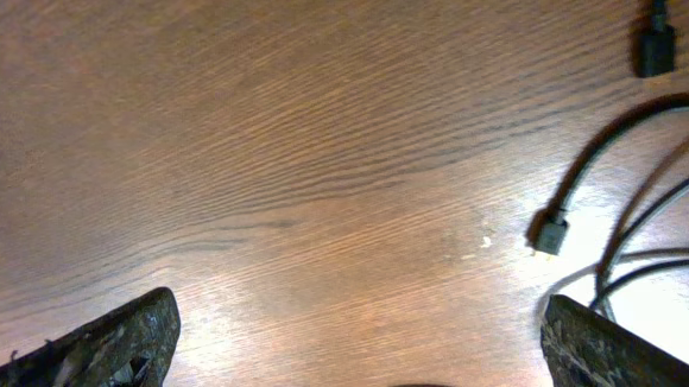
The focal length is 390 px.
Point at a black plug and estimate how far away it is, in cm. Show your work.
Location: (656, 55)
Edge pixels: (656, 27), (656, 75)
Size in pixels = 75 - 27 = 48 px
Actual size ≈ 2.2 cm
Distance = focal length · actual size / size in pixels = 390 · 2.2 / 48 = 17.9 cm
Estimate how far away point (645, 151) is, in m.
0.20
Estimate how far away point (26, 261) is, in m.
0.29
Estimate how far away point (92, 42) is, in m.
0.22
